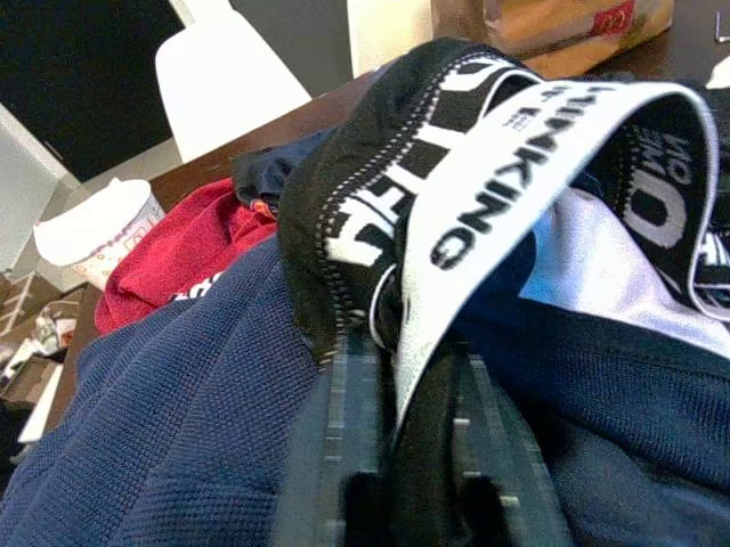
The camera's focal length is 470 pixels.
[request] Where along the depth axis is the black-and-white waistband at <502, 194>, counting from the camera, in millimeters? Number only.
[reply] 70
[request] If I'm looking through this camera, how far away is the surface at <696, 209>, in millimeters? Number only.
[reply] 94
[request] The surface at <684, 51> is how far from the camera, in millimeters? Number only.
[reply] 390
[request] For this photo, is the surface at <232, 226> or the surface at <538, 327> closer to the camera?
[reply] surface at <538, 327>
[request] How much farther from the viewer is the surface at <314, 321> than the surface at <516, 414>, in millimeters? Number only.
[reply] 30
